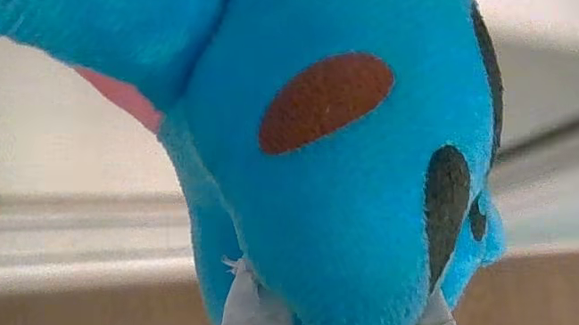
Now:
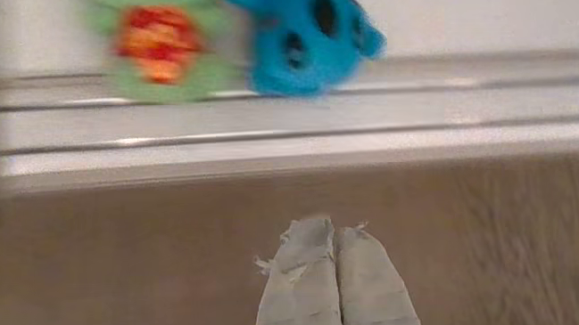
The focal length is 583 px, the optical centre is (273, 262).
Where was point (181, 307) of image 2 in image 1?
out of view
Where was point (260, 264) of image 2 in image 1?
out of view
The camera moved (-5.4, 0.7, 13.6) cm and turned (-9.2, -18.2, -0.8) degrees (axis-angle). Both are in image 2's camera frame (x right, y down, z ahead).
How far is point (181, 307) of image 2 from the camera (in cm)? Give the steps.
Same point in image 1: out of view, so can't triangulate
Depth ≈ 62.7 cm
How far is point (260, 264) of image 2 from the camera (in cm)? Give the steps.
Same point in image 1: out of view, so can't triangulate
Depth ≈ 63.4 cm
